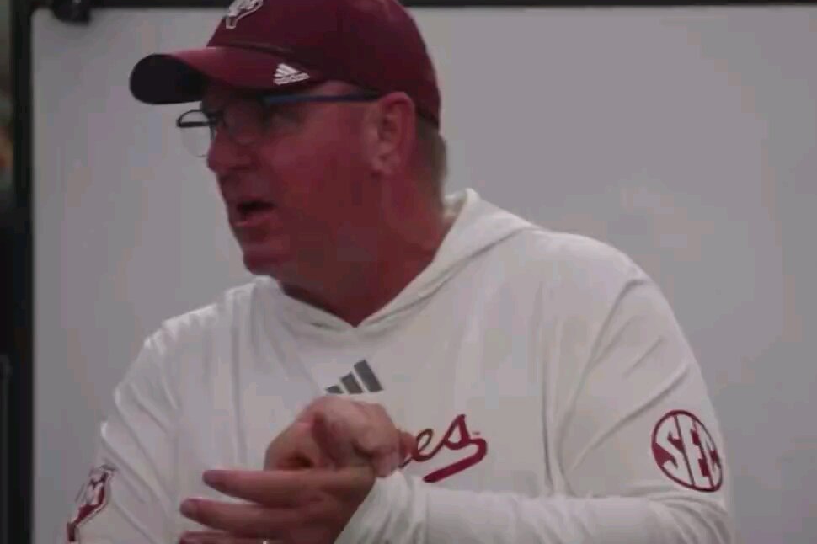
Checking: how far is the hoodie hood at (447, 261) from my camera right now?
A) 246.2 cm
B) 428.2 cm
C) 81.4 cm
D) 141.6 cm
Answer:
D
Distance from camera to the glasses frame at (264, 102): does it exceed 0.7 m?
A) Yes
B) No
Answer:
A
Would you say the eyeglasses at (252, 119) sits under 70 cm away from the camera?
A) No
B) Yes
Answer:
A
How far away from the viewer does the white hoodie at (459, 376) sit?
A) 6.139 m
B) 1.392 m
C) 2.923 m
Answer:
B
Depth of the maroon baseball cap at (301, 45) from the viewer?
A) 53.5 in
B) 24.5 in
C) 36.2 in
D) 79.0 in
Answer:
A
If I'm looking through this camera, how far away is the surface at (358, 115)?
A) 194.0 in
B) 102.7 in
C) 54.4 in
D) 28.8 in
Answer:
C
